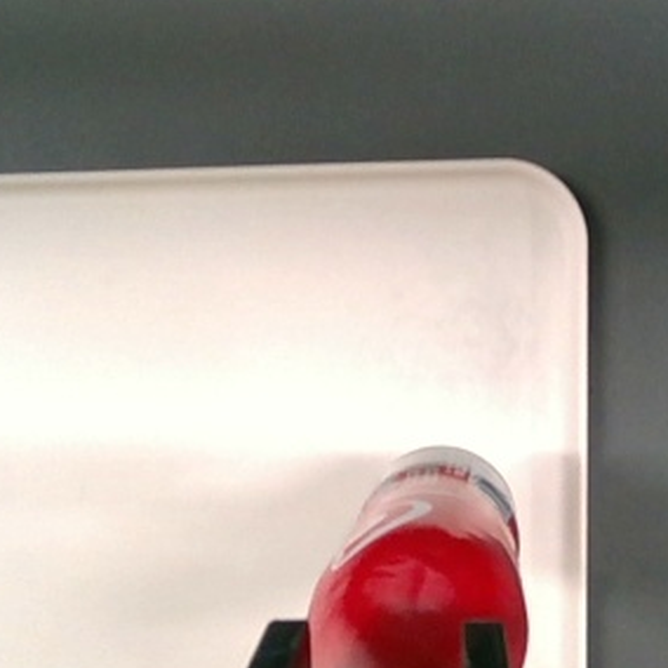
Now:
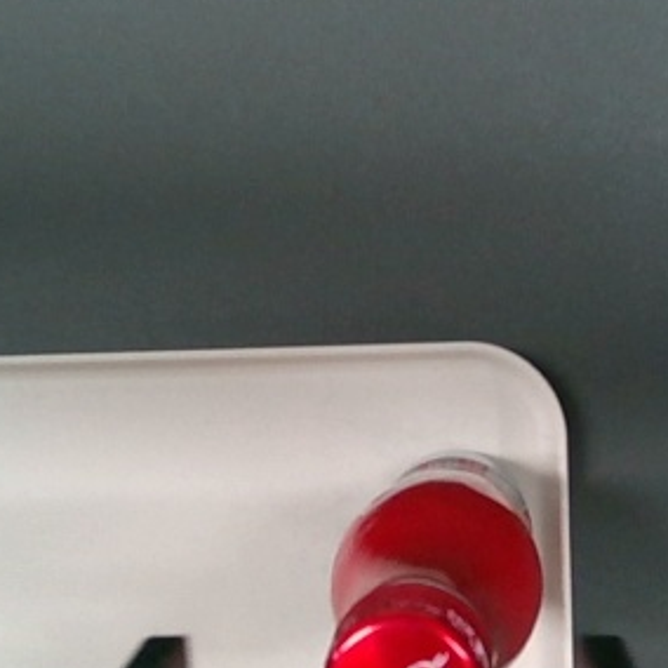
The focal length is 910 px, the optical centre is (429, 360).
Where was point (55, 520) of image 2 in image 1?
[157, 315]
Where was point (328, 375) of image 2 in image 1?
[385, 192]
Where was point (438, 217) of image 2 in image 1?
[483, 54]
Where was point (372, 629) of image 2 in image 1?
moved
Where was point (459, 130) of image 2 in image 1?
out of view
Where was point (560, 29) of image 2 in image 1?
out of view
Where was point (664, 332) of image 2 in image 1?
out of view
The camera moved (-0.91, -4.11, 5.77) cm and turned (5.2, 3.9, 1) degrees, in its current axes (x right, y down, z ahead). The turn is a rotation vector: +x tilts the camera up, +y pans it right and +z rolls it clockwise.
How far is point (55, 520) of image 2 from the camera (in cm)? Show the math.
Match in image 1: (157, 315)
Lens distortion: small
Without the rotation = (157, 315) rotated by (-5.2, -3.9, -1) degrees = (88, 403)
Shift in y = 403 - 520 = -117 px
Pixels from centre = 403 - 360 = 43 px
Depth = (focal length × move down - pixels from centre × move ahead) / shift = (910 × (-4.11) - 43 × 5.77) / (-117) = (-3740.1 - 248.11) / (-117) = -3988.21 / (-117) = 34.1 cm
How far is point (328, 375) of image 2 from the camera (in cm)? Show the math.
Match in image 1: (385, 192)
Lens distortion: small
Without the rotation = (385, 192) rotated by (-5.2, -3.9, -1) degrees = (321, 277)
Shift in y = 277 - 375 = -98 px
Pixels from centre = 277 - 360 = -83 px
Depth = (focal length × move down - pixels from centre × move ahead) / shift = (910 × (-4.11) - (-83) × 5.77) / (-98) = (-3740.1 - (-478.91)) / (-98) = -3261.19 / (-98) = 33.3 cm
